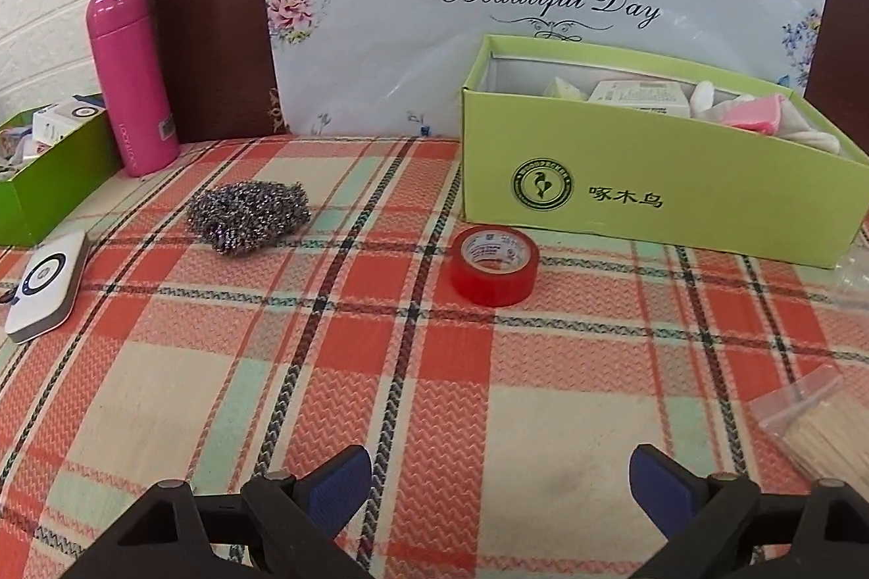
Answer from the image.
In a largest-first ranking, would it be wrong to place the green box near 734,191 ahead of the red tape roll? no
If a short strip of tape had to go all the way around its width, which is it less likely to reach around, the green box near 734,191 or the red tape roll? the green box
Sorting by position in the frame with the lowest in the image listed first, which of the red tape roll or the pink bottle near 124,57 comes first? the red tape roll
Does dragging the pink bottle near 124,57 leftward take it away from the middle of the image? yes
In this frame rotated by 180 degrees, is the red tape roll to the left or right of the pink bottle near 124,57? left
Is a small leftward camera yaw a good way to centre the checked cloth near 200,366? yes
